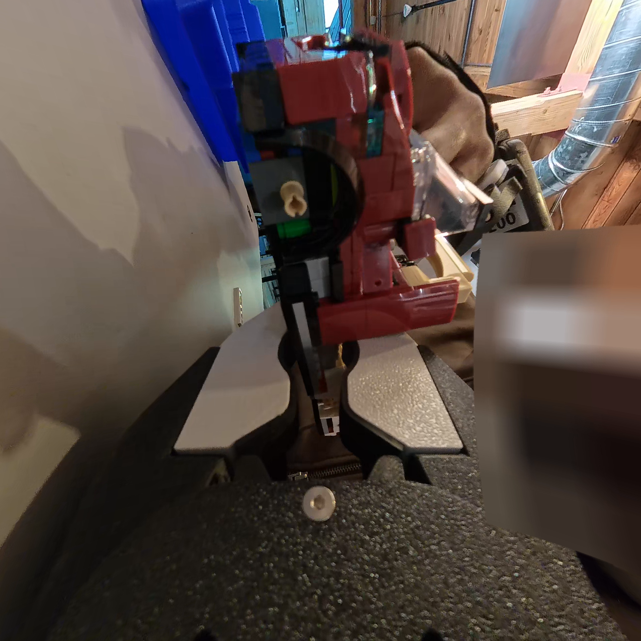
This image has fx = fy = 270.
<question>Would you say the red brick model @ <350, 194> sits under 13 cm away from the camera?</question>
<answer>yes</answer>
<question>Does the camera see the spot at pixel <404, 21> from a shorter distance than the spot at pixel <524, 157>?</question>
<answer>no</answer>
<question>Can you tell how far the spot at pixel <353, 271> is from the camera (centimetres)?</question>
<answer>around 8.3 cm</answer>
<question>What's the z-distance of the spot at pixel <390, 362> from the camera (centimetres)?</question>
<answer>around 8.7 cm</answer>
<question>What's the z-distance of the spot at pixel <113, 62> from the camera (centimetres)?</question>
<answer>around 14.0 cm</answer>
